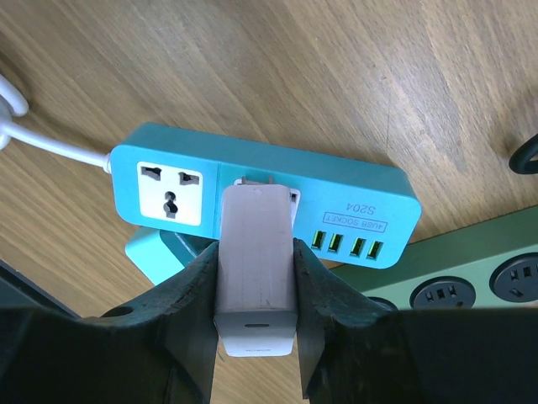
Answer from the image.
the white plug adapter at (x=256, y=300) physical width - 26 millimeters
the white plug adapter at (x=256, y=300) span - 68 millimeters
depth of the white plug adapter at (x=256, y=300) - 109 millimeters
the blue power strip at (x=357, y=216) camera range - 169 millimeters
